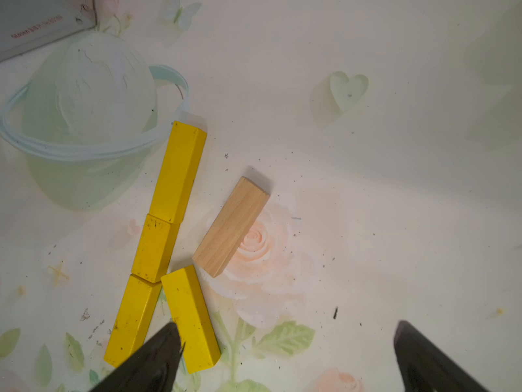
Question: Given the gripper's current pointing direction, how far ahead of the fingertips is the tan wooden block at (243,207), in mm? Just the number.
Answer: 121

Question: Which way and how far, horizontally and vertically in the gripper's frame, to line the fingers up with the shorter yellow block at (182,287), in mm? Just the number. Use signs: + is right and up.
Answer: -103, -75

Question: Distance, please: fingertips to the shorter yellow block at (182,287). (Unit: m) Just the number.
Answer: 0.158

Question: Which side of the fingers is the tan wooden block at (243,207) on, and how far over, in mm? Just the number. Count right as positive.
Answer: -42

